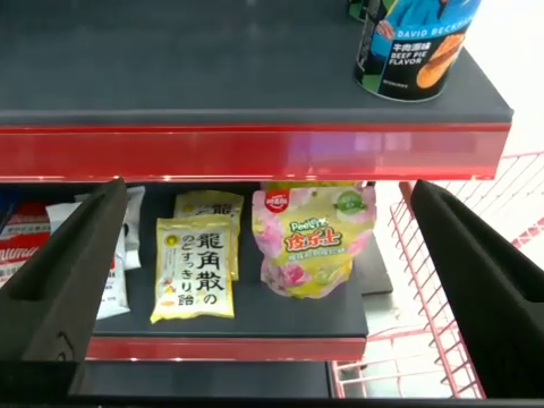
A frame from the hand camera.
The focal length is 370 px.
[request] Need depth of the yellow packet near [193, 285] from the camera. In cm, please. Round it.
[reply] 60 centimeters
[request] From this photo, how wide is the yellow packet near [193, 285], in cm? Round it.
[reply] 12 centimeters
